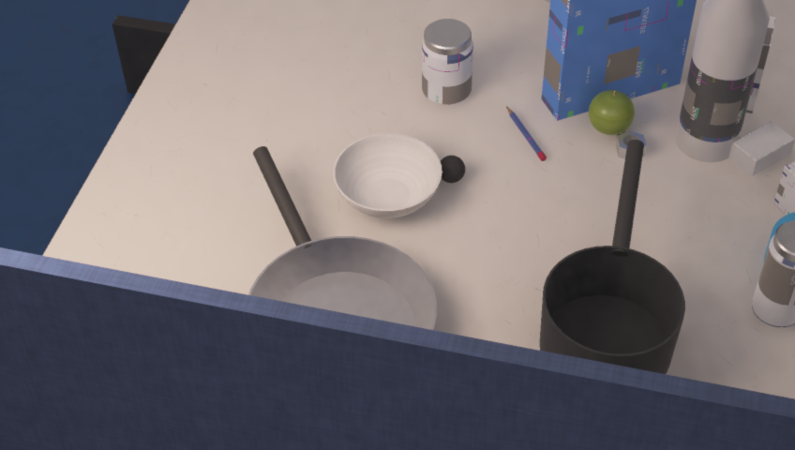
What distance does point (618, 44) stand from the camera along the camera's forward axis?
180.6cm

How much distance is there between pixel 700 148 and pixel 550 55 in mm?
250

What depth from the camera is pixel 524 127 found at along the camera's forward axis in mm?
1850

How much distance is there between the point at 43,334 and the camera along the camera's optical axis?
1.294 meters

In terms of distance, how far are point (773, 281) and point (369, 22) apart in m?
0.800

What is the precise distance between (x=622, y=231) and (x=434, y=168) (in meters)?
0.297

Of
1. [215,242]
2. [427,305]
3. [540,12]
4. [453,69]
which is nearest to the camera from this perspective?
[427,305]

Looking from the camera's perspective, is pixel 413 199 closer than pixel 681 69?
Yes

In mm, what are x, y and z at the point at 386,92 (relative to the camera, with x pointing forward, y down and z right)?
(1920, -201, -16)

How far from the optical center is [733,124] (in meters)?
1.761

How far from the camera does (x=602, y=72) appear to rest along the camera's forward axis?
183.5cm

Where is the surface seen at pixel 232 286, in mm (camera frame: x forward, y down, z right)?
(1670, 81, -216)

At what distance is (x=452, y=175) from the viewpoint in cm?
176.5

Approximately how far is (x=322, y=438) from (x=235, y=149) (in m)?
0.647

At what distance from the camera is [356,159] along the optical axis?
1786mm

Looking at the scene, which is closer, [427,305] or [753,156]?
[427,305]

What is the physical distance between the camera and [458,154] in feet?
6.001
